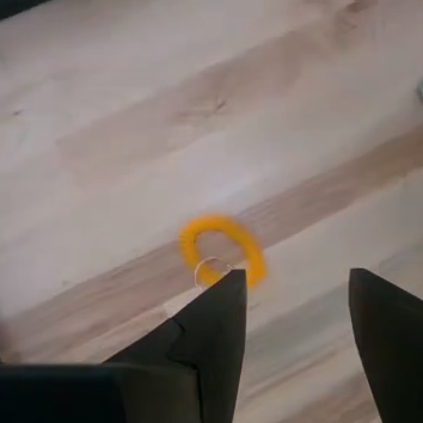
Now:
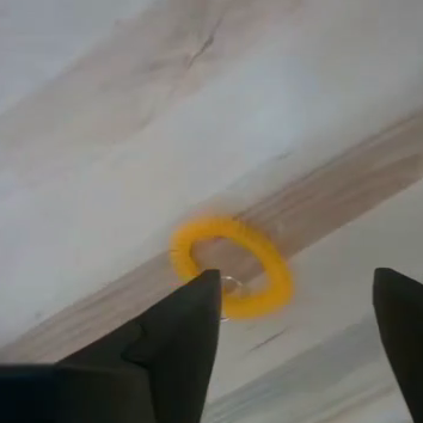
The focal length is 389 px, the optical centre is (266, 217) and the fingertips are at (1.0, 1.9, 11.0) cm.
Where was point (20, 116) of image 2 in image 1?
[83, 137]
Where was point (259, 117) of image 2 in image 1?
[251, 154]
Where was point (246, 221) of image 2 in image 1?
[237, 222]
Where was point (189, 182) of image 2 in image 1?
[198, 192]
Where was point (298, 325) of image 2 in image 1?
[270, 299]
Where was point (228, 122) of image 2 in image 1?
[230, 155]
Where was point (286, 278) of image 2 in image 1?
[263, 264]
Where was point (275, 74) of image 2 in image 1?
[264, 129]
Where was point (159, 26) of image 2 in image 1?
[191, 91]
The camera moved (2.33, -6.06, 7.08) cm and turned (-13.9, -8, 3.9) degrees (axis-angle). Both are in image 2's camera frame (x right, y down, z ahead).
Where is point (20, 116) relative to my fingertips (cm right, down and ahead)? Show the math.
In image 1: (83, 137)
Lens distortion: small
With the camera's turn undone = (83, 137) rotated by (13.9, 8, -3.9) degrees = (126, 51)
Disparity in x = 126 − 20 = 106 px
Pixels from centre = 126 − 266 = -140 px
Depth = (focal length × move right − pixels from centre × move ahead) / disparity = (389 × 2.33 − (-140) × 7.08) / 106 = (906.37 − (-991.2)) / 106 = 1897.57 / 106 = 17.9 cm
Right of the camera ≈ -11.5 cm
Down from the camera ≈ -4.7 cm
Offset = (right, down, depth) − fingertips = (-11.5, -4.7, 17.9) − (1.0, 1.9, 11.0) = (-12.5, -6.6, 6.9) cm
Between the fingers? no
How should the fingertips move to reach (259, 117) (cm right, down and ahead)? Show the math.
In image 1: (251, 154)
Lens distortion: small
With the camera's turn undone = (251, 154) rotated by (13.9, 8, -3.9) degrees = (299, 50)
Disparity in y = 50 − 117 = -67 px
Pixels from centre = 50 − 217 = -167 px
Depth = (focal length × move down − pixels from centre × move ahead) / disparity = (389 × (-6.06) − (-167) × 7.08) / (-67) = (-2357.34 − (-1182.36)) / (-67) = -1174.98 / (-67) = 17.5 cm
Right of the camera = (x − centre x) × depth / focal length = (259 − 266) × 17.5 / 389 = -0.3 cm
Down from the camera = (y − centre y) × depth / focal length = (117 − 217) × 17.5 / 389 = -4.5 cm
Offset = (right, down, depth) − fingertips = (-0.3, -4.5, 17.5) − (1.0, 1.9, 11.0) = (-1.3, -6.4, 6.5) cm
Between the fingers? no
